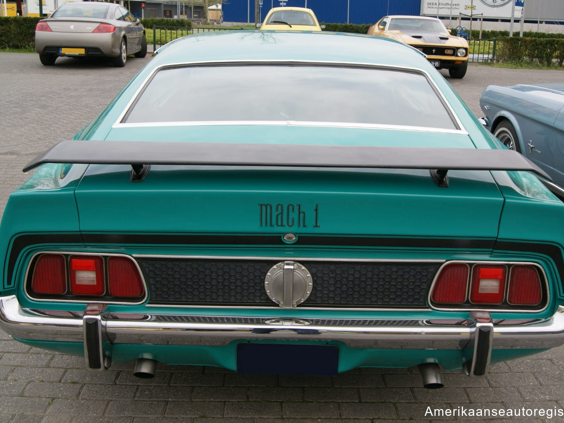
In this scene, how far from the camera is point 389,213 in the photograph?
2033 millimetres

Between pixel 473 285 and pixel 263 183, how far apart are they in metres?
0.86

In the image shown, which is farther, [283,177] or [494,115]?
[494,115]

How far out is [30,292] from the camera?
221 cm

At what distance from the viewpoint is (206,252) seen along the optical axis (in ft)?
6.94

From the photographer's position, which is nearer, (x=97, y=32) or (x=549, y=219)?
(x=549, y=219)

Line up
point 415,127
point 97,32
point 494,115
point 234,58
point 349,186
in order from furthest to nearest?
point 97,32 > point 494,115 > point 234,58 > point 415,127 > point 349,186

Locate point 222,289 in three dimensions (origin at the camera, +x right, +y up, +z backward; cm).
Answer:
(-22, -29, -216)

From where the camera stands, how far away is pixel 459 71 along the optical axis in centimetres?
1464

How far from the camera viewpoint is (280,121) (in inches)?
102

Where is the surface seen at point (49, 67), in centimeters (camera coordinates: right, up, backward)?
(-586, 363, -1471)

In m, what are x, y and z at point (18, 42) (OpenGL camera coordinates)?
(-8.53, 5.47, -18.90)

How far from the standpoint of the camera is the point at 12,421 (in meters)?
2.53

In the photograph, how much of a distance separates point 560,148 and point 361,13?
39.8 meters

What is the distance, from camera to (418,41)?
45.6ft

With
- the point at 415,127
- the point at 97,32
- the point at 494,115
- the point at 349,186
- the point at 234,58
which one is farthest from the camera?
the point at 97,32

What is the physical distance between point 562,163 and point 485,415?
3.03 meters

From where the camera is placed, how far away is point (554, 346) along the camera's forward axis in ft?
7.24

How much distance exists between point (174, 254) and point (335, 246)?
0.58 m

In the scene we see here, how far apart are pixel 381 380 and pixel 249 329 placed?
106 centimetres

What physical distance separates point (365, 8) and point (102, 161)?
1705 inches

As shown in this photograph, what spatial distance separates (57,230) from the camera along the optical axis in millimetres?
2075

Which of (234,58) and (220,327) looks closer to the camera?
(220,327)
